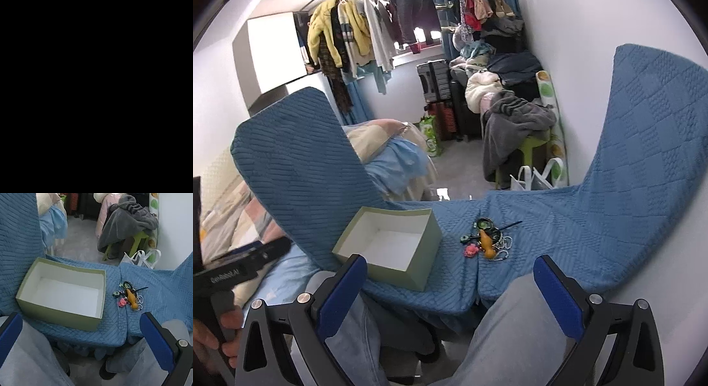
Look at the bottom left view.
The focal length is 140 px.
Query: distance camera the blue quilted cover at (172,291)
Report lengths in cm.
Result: 64.4 cm.
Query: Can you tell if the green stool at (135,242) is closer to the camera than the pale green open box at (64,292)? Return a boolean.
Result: False
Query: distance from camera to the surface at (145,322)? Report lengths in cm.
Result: 10.7 cm.
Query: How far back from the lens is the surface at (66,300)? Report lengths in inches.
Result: 19.0 in.
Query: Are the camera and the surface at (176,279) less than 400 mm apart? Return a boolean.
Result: False
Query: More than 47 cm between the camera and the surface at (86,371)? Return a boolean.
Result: True
